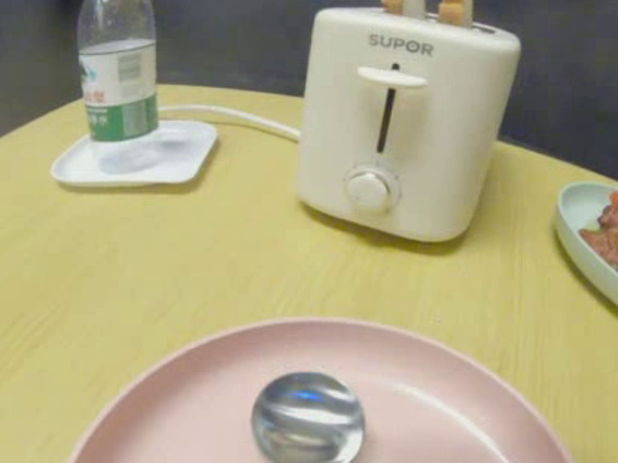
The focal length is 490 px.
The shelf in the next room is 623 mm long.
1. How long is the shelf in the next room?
623 mm
2. I'm trying to figure out how much farther back the spot at pixel (104, 323) is than the spot at pixel (362, 377). Any idea?
Close to 3.5 cm.
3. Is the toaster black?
No, it's white.
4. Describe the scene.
A toaster with bread in its slots stands on a light wooden table, with a bottle on a white tray to its left. A pink plate holding a metal spoon is in front, and a pale green dish of food is partly visible at the right edge.
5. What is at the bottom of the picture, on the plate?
It is a shiny metal spoon.
6. Find the distance between the spoon at pixel (310, 433) and the spot at pixel (40, 344).
17.0 cm or so.
7. Looking at this photo, what's the depth of the spot at pixel (45, 125)?
Roughly 54.0 cm from the viewpoint.
8. I want to know how far the spot at pixel (463, 433) is from the spot at pixel (203, 228).
roughly 23.5 cm
